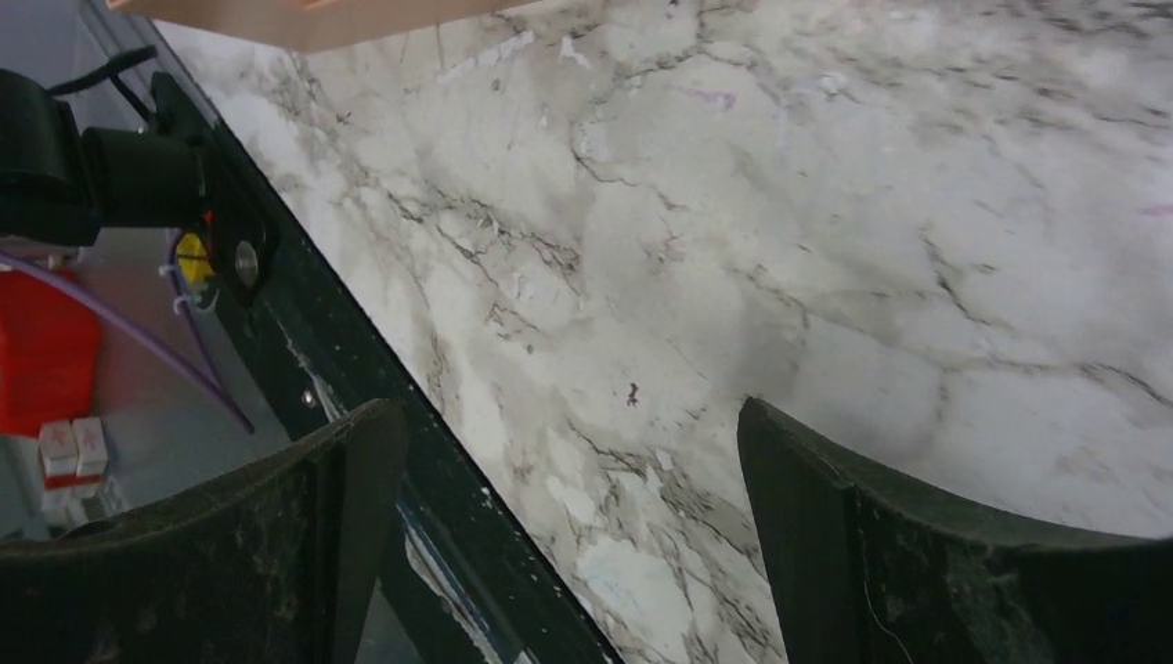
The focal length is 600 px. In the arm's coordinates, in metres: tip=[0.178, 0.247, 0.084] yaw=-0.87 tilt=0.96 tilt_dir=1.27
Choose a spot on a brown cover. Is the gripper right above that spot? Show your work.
Brown cover: at (324, 26)
Going straight down, the gripper lands at: (704, 370)
Offset right in the picture ≈ -0.176 m
Offset up in the picture ≈ 0.145 m
Picture right, in the arm's axes = (cos(yaw), sin(yaw)) = (cos(-0.87), sin(-0.87)) = (0.645, -0.764)
Picture up, in the arm's axes = (-sin(yaw), cos(yaw)) = (0.764, 0.645)
Move = offset right · picture right + offset up · picture up = -0.176 · (0.645, -0.764) + 0.145 · (0.764, 0.645) = (-0.003, 0.228) m
New position = tip + move = (0.178, 0.247) + (-0.003, 0.228) = (0.175, 0.475) m
Distance to move = √((-0.003)² + 0.228²) = 0.228 m
Lined up (within 0.02 m)? 0.228 ≥ 0.02, so no
